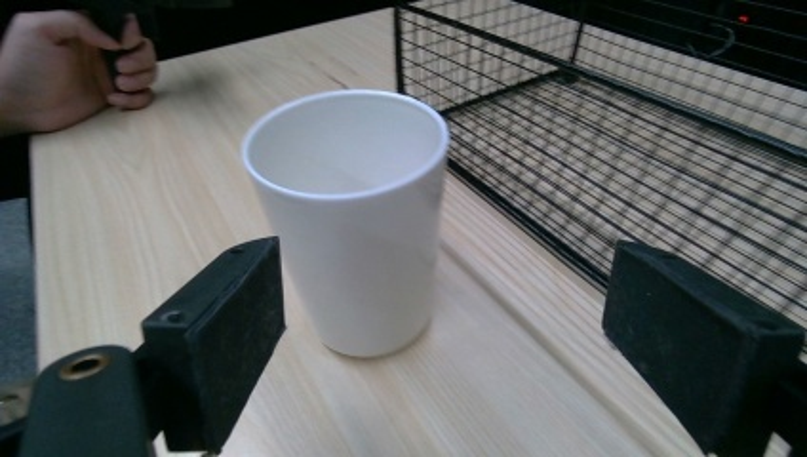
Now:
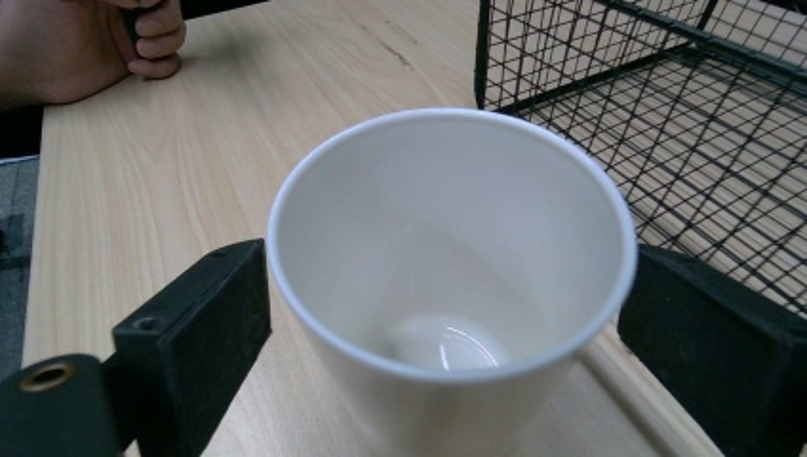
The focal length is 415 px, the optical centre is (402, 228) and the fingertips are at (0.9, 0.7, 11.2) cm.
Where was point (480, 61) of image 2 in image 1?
[400, 80]
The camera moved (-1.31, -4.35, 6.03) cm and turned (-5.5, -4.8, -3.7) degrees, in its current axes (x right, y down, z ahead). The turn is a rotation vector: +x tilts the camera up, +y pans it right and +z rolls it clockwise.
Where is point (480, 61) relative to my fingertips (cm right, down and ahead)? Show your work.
Match in image 1: (400, 80)
Lens distortion: small
Without the rotation = (400, 80) rotated by (5.5, 4.8, 3.7) degrees = (447, 34)
Parallax in x = 447 - 480 = -33 px
Pixels from centre = 447 - 402 = 45 px
Depth = (focal length · move right - pixels from centre · move ahead) / parallax = (415 · (-1.31) - 45 · 6.03) / (-33) = (-543.65 - 271.35) / (-33) = -815 / (-33) = 24.7 cm
Right of the camera = (x - centre x) · depth / focal length = (480 - 402) · 24.7 / 415 = 4.6 cm
Down from the camera = (y - centre y) · depth / focal length = (61 - 228) · 24.7 / 415 = -9.9 cm
From the fingertips = (right, down, depth) - fingertips = (4.6, -9.9, 24.7) - (0.9, 0.7, 11.2) = (3.7, -10.6, 13.5) cm
If I closed now, would that point be between the fingertips? no
